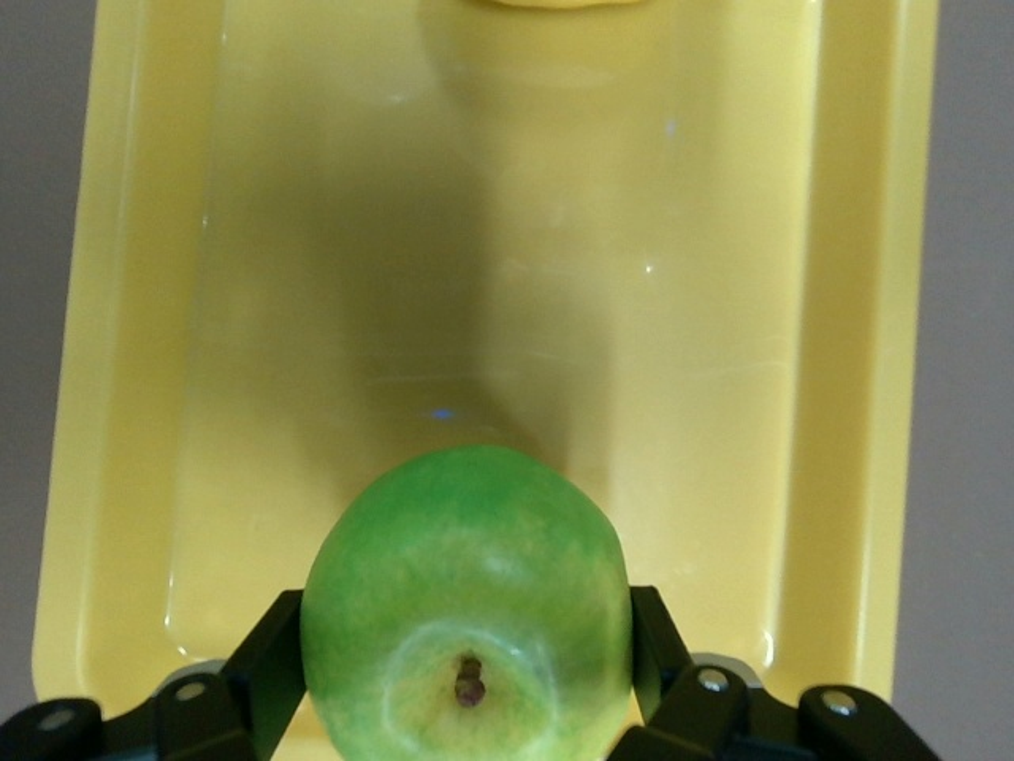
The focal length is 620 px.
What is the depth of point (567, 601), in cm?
12.7
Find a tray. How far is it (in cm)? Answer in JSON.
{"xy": [143, 395], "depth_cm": 18.9}
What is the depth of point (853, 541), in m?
0.200
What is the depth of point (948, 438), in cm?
23.1
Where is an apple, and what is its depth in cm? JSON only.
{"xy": [466, 611], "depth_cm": 12.4}
